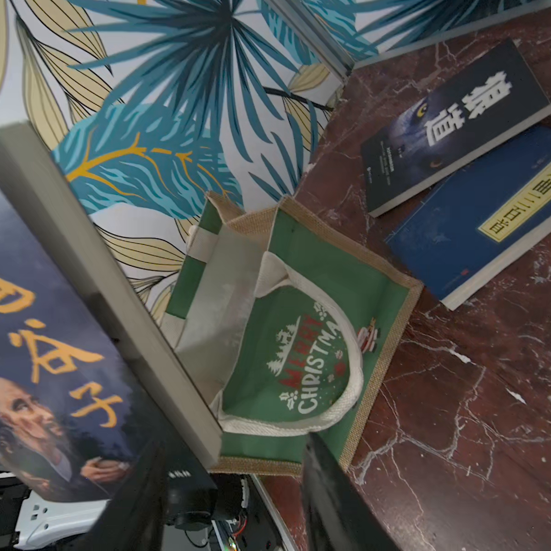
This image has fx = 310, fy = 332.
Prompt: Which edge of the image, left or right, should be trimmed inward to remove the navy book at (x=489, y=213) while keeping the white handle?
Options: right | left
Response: right

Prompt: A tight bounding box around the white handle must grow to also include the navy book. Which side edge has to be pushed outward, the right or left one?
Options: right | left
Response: right

